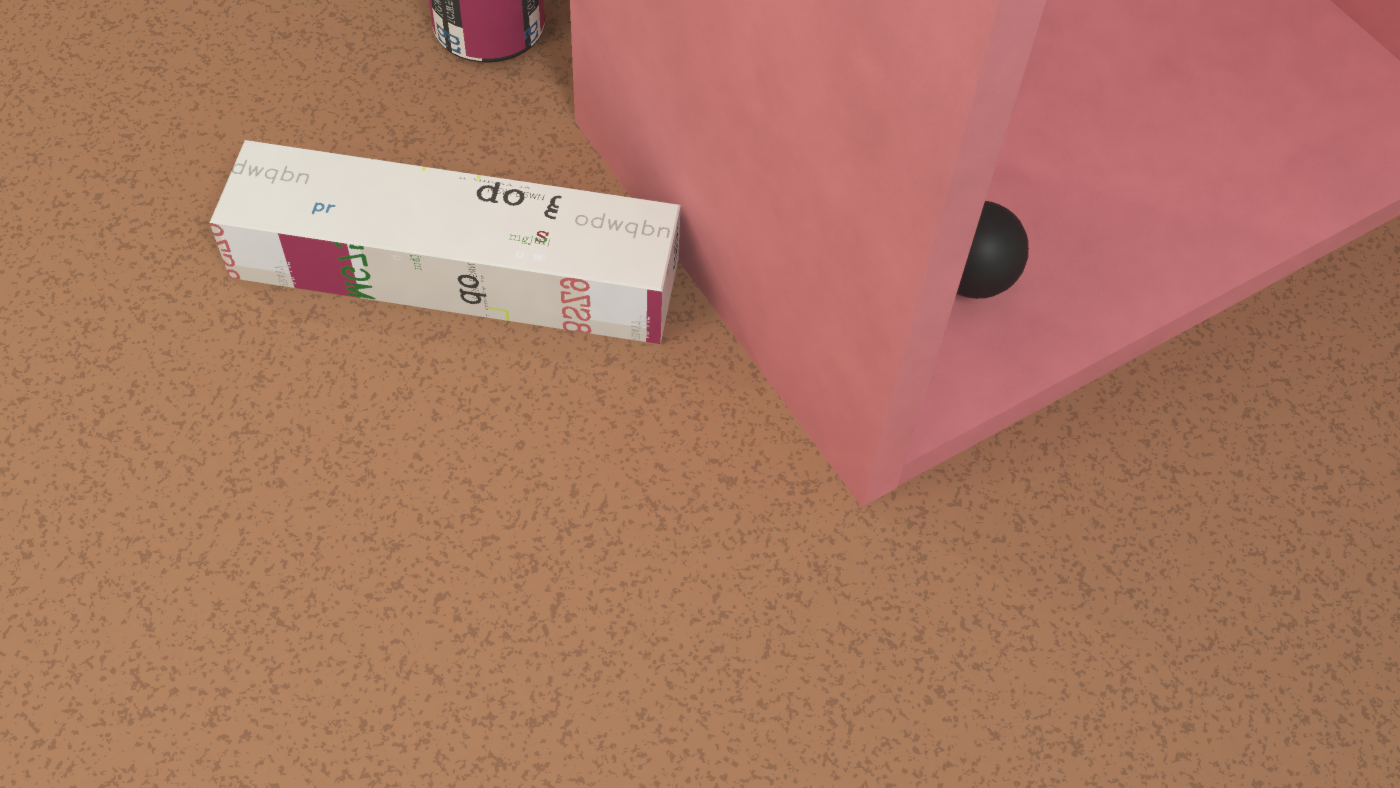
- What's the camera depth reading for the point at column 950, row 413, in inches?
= 23.5
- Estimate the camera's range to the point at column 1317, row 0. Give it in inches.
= 28.9
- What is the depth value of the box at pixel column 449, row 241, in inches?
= 23.9
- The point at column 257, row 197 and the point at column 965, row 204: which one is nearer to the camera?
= point at column 965, row 204
